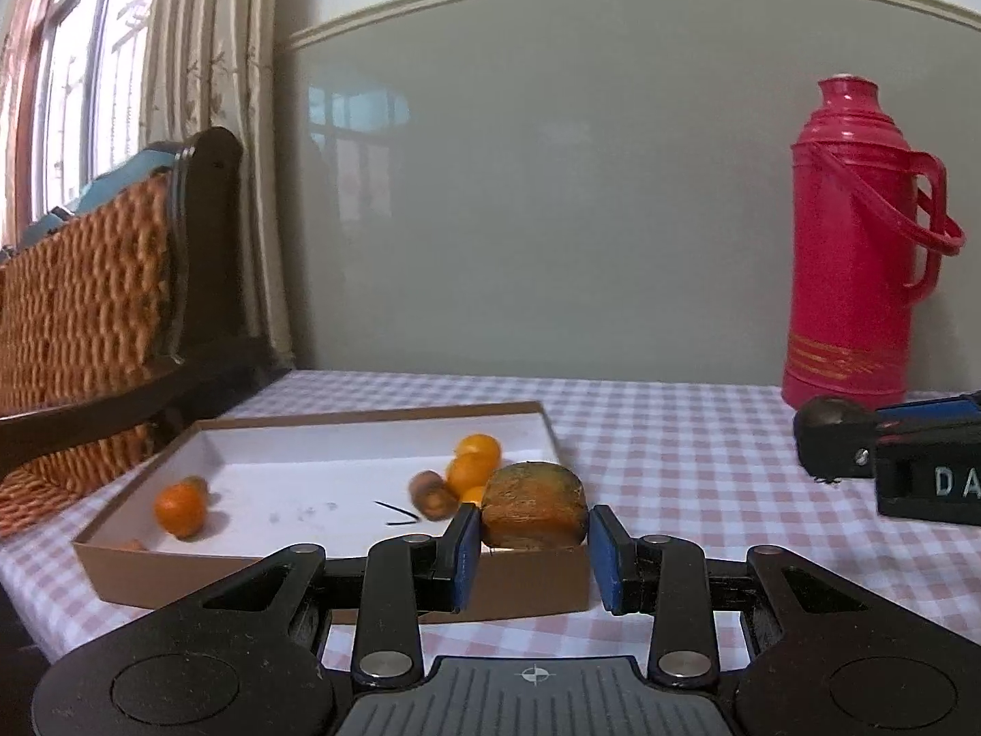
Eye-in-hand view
With +z pointing forward from the camera, does the tall red thermos jug at <859, 198> have the lesser z coordinate compared with the brownish fruit at <534, 503>?
Answer: no
From the camera's view, a person staring at the small orange-brown fruit at <178, 506> hears 'look at the tall red thermos jug at <859, 198>'. Which way do they turn, right or left?
Answer: right
If the items were numbered upward starting from the bottom of the picture, which of the brownish fruit at <534, 503> or the tall red thermos jug at <859, 198> gets the smaller number?
Answer: the brownish fruit
If I put my fingers on the left side of the small orange-brown fruit at <178, 506>, from the camera's view, are they between the small orange-brown fruit at <178, 506> and the brownish fruit at <534, 503>?
Answer: no
Wedging a spacer between the tall red thermos jug at <859, 198> and the brownish fruit at <534, 503>, should it be placed just left or right of the tall red thermos jug at <859, 198> in the image?
Answer: left
Suppose one were moved onto the camera's line of sight to the other, both keeping their distances. Which of the tall red thermos jug at <859, 198> or the brownish fruit at <534, 503> would do the blocking?
Answer: the brownish fruit
